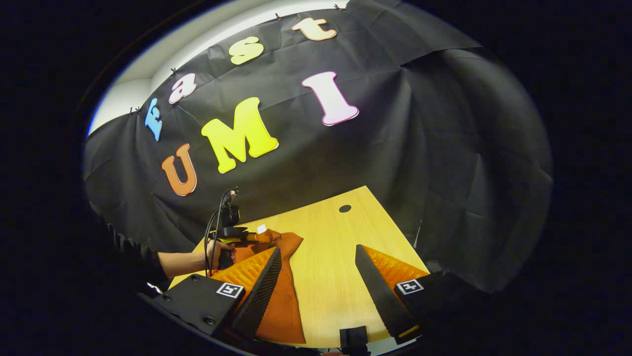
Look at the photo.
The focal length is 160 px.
1. depth of the garment located at (x=284, y=301)
Use cm. Tell me briefly.
30.4 cm from the camera.
2. how far away is point (x=393, y=101) from the camera in this shot
Use cm. Tell me briefly.
About 62.7 cm from the camera.
3. Could you work out the distance between point (x=326, y=81) and the garment located at (x=284, y=301)? Use cm. Tell me briefly.
Estimated: 95.4 cm.
4. what is distance of point (x=326, y=81) to the camera
Use cm. Tell me briefly.
Somewhere near 60.1 cm.
5. Which one is closer up, point (x=246, y=126) or point (x=260, y=210)? Answer in a sentence.
Point (x=246, y=126) sits closer.
6. Check: point (x=376, y=291) nearer than 20 cm to camera? (Y/N)
Y
7. Need to know if point (x=423, y=93) is further from the camera than point (x=442, y=218). (Y/N)
N
8. How far apart are point (x=442, y=218) and point (x=376, y=291) in real space, point to point? Use cm. Answer in a sentence.
It comes to 84.0 cm.
